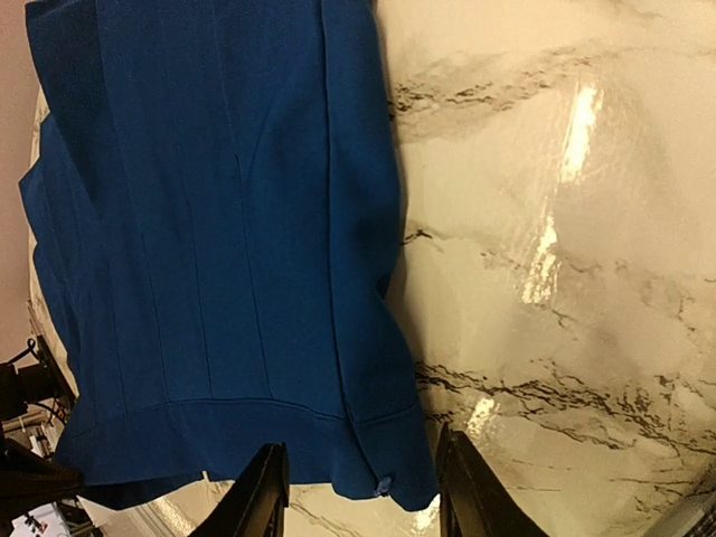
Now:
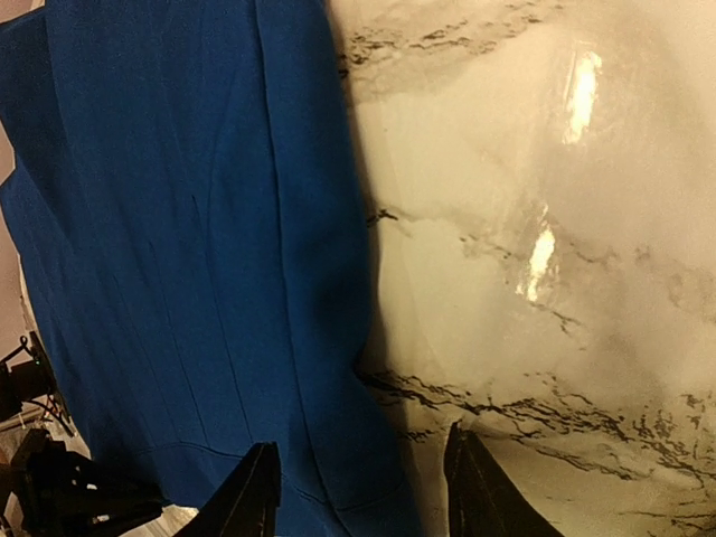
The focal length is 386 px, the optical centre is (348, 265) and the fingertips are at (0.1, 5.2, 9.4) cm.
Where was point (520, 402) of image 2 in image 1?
[527, 383]
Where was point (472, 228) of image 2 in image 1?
[491, 246]
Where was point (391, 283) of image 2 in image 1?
[424, 287]
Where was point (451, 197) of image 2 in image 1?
[475, 221]
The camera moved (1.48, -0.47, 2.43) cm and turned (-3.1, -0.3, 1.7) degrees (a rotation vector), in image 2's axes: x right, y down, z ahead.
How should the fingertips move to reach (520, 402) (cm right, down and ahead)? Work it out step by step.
In image 1: (527, 383)
Lens distortion: significant, but it mostly cancels in the depth
With the camera's turn undone = (527, 383) rotated by (3.1, 0.3, -1.7) degrees = (530, 355)
Shift in y = 355 - 402 = -47 px
Pixels from centre = 355 - 265 = 90 px
Depth = (focal length · move down - pixels from centre · move ahead) / shift = (386 · (-0.47) - 90 · 2.43) / (-47) = (-181.42 - 218.7) / (-47) = -400.12 / (-47) = 8.5 cm
Right of the camera ≈ 4.3 cm
Down from the camera ≈ 3.4 cm
From the fingertips = (right, down, depth) - fingertips = (4.3, 3.4, 8.5) - (0.1, 5.2, 9.4) = (4.2, -1.8, -0.9) cm
Is that point where the fingertips would close? no
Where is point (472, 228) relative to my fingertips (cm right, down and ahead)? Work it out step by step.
In image 1: (491, 246)
Lens distortion: too large to triangulate
Estimated depth ≈ 8.7 cm
Right of the camera = (x - centre x) · depth / focal length = (472 - 348) · 8.7 / 386 = 2.8 cm
Down from the camera = (y - centre y) · depth / focal length = (228 - 265) · 8.7 / 386 = -0.8 cm
From the fingertips = (right, down, depth) - fingertips = (2.8, -0.8, 8.7) - (0.1, 5.2, 9.4) = (2.7, -6.0, -0.7) cm
Is that point where the fingertips would close? no
